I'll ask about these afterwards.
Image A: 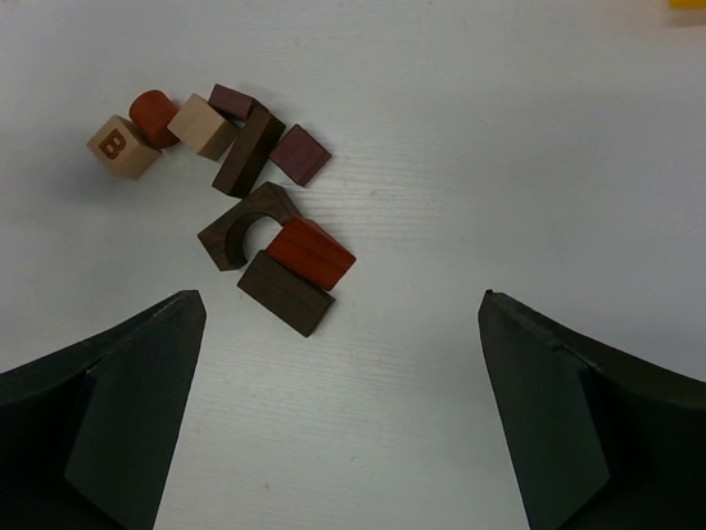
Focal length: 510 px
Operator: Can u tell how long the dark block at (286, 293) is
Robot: 0.059 metres
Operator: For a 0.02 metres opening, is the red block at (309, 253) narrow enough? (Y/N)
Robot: N
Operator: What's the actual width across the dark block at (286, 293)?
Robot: 0.029 metres
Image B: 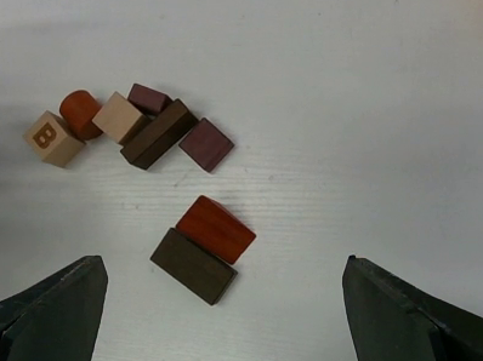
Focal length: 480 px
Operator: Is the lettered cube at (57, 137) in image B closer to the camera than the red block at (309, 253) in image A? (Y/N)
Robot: N
